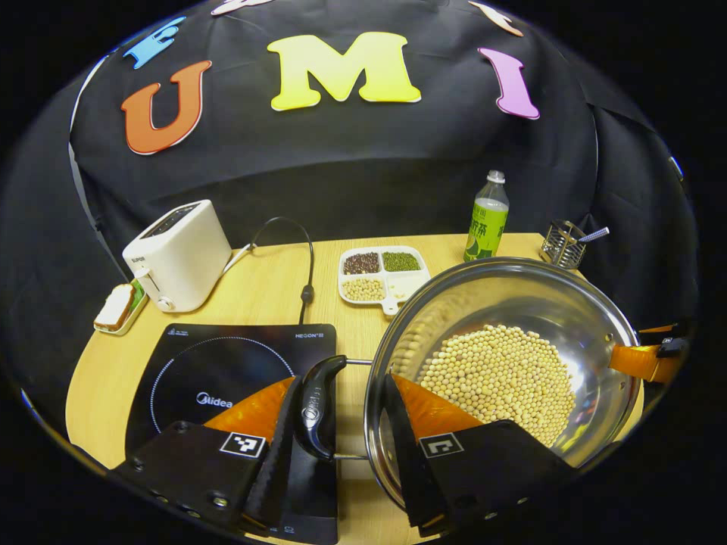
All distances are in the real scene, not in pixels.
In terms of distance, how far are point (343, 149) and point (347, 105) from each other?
13.0cm

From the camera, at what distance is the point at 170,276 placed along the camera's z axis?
0.313 m

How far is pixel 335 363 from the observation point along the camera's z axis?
0.497ft

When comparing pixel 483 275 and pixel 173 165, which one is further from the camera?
pixel 173 165

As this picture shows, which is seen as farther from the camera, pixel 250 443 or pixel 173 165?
pixel 173 165

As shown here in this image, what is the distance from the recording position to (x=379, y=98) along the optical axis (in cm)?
42.7

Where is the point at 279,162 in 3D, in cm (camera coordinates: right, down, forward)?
(-19.8, -30.2, 49.9)

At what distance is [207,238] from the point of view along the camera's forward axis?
1.368 ft

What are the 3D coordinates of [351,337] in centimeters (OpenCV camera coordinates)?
(-1.7, 10.7, 33.5)

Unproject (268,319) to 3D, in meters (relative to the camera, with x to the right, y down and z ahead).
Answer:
(-0.153, 0.087, 0.364)

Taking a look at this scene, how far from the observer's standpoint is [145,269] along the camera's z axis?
0.282 metres

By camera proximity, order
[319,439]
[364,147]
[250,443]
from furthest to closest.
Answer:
[364,147]
[319,439]
[250,443]

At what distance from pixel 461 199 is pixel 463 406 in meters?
0.602

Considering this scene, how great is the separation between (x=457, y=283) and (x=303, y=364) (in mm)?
186

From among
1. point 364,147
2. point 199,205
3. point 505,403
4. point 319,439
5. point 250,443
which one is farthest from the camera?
point 364,147

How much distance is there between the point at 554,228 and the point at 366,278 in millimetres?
443

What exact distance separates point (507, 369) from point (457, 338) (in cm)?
6.5

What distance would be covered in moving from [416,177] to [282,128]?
0.357m

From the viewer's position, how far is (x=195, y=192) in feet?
1.627

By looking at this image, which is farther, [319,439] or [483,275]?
[483,275]

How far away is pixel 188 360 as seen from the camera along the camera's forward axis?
232 mm

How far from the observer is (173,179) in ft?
1.498

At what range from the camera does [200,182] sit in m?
0.484
